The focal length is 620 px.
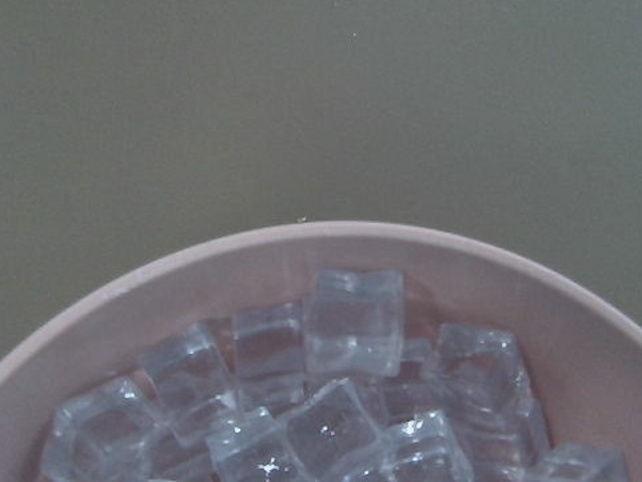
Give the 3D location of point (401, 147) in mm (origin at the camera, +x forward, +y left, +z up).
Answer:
(242, -31, 37)

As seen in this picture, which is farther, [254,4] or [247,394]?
[254,4]

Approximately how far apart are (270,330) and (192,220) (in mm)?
75

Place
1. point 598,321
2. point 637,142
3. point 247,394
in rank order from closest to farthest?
1. point 598,321
2. point 247,394
3. point 637,142

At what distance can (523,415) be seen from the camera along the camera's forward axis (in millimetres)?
175

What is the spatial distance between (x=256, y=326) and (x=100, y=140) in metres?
0.109

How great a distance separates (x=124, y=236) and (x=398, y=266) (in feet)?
0.392

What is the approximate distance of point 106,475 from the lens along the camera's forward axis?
161 millimetres

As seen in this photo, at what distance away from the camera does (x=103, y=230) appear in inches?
9.03

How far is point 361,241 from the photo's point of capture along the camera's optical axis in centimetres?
13.8

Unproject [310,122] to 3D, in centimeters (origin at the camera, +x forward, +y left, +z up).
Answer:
(24.1, 0.4, 4.6)

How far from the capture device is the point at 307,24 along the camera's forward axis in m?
0.249

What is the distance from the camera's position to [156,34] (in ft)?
0.802

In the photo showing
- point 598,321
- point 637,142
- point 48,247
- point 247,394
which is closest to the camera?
point 598,321

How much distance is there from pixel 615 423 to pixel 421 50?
158 millimetres

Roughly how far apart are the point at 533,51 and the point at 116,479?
218 mm

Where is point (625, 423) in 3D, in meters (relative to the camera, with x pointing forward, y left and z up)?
(0.157, -0.078, -0.047)

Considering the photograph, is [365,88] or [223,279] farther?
[365,88]

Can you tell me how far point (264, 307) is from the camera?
0.173 metres

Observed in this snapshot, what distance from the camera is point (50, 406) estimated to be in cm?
15.2

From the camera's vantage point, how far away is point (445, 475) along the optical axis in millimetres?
173

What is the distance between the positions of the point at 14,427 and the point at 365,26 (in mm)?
190
